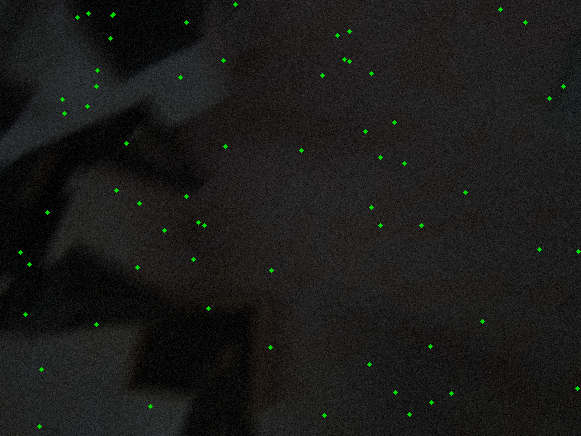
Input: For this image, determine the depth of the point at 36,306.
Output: around 101 mm
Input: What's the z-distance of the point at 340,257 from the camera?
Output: around 197 mm
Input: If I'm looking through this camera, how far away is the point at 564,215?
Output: around 184 mm
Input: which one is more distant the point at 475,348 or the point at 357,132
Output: the point at 357,132
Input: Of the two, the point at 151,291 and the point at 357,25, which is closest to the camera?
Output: the point at 151,291
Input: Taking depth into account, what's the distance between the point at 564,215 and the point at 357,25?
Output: around 188 mm
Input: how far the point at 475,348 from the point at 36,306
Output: around 190 mm
